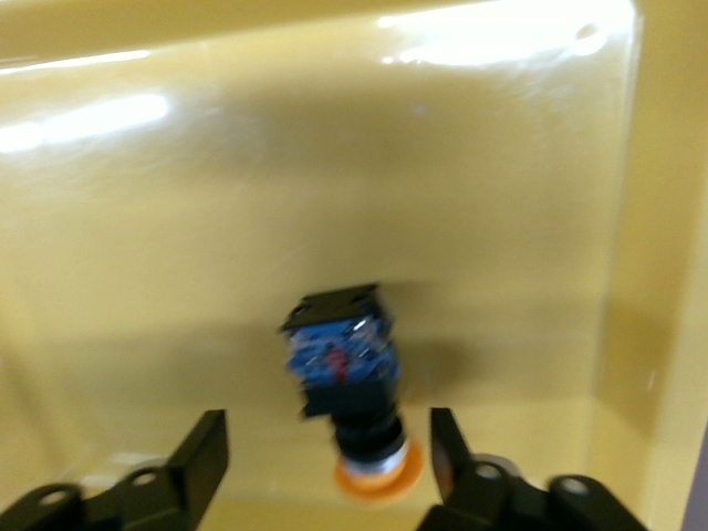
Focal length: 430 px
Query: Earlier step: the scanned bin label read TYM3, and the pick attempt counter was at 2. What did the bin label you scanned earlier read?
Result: TYM3
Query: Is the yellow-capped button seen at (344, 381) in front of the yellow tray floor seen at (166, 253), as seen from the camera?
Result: yes
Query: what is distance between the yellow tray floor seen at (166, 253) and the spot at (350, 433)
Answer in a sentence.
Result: Measured in 3D, the distance from the yellow tray floor seen at (166, 253) to the spot at (350, 433) is 104 millimetres.
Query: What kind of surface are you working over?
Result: You are working over the shiny inside of a yellow bin or tray.
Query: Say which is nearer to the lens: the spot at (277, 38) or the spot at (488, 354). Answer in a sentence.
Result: Out of the spot at (277, 38) and the spot at (488, 354), closest to the camera is the spot at (277, 38).
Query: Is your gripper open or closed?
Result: Your gripper is open, with its two black fingers apart.
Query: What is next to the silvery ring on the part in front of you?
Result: A round orange cap is next to the silvery ring.
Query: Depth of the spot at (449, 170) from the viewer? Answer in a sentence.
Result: The z-distance from the camera to the spot at (449, 170) is 145 millimetres.
